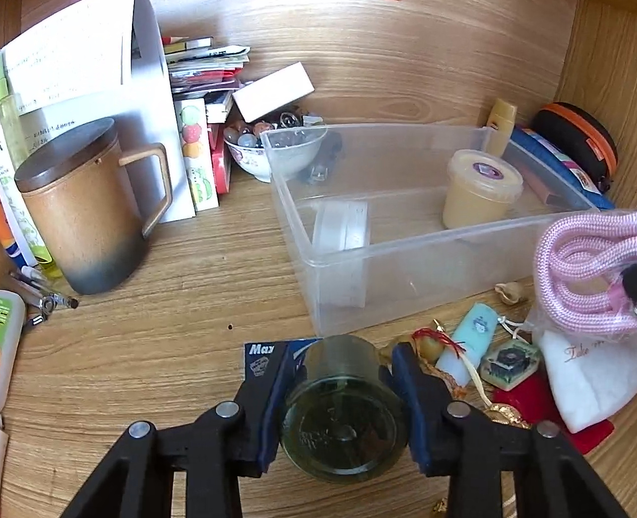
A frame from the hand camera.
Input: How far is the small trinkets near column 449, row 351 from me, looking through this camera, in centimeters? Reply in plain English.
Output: Along the camera's viewing axis, the small trinkets near column 449, row 351 is 15.8 centimeters out.
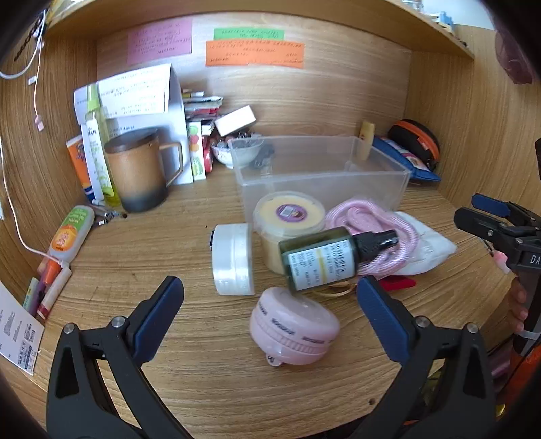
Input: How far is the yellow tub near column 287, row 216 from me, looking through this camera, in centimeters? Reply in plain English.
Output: Along the camera's viewing axis, the yellow tub near column 287, row 216 is 18.5 centimeters out.
